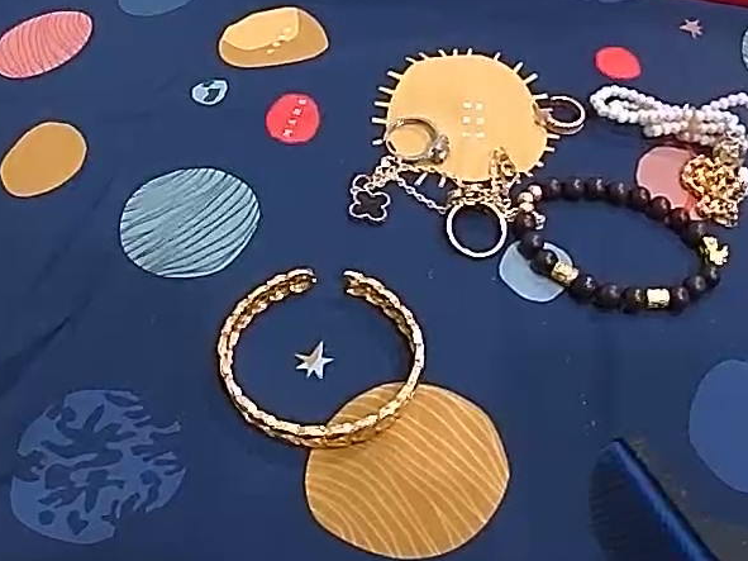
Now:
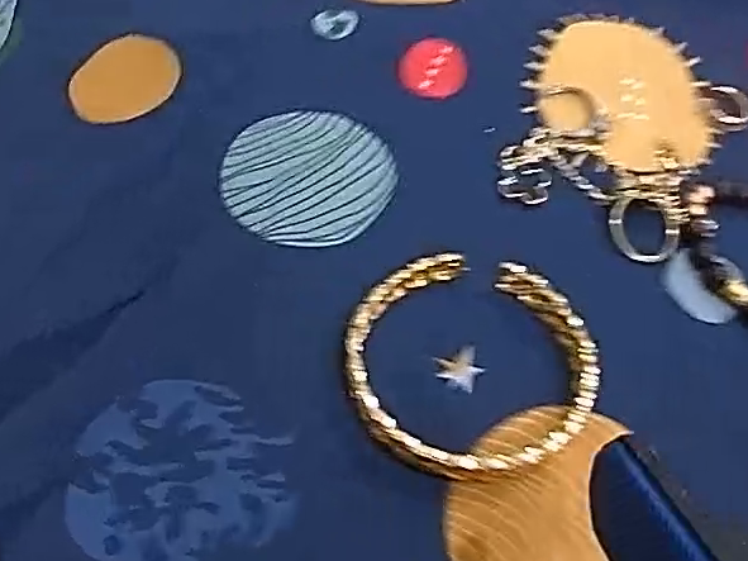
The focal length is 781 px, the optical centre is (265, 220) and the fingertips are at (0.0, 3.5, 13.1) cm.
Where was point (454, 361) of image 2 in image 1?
[309, 354]
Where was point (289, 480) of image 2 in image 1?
[179, 458]
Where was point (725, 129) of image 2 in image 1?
[561, 133]
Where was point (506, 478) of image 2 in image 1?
[354, 442]
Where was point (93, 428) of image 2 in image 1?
[28, 433]
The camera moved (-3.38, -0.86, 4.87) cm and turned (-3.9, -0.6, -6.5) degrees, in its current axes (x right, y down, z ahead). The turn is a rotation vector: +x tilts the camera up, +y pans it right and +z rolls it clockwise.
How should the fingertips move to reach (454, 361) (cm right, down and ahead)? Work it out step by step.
Match in image 1: (309, 354)
Lens distortion: small
Without the rotation = (309, 354) rotated by (3.9, 0.6, 6.5) degrees = (304, 305)
Disparity in x = 304 - 454 = -150 px
Pixels from centre = 304 - 265 = 39 px
Depth = (focal length * move right - pixels from centre * move ahead) / disparity = (781 * (-3.38) - 39 * 4.87) / (-150) = (-2639.78 - 189.93) / (-150) = -2829.71 / (-150) = 18.9 cm
Right of the camera ~ 4.7 cm
Down from the camera ~ 3.5 cm
Offset = (right, down, depth) - fingertips = (4.7, 3.5, 18.9) - (0.0, 3.5, 13.1) = (4.7, 0.0, 5.8) cm
Between the fingers? no
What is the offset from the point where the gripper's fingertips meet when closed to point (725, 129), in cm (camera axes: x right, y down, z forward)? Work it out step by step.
Match in image 1: (561, 133)
Lens distortion: too large to triangulate
Depth ~ 22.3 cm
Right of the camera ~ 15.1 cm
Down from the camera ~ -3.0 cm
Offset = (right, down, depth) - fingertips = (15.1, -3.0, 22.3) - (0.0, 3.5, 13.1) = (15.1, -6.5, 9.2) cm
Between the fingers? no
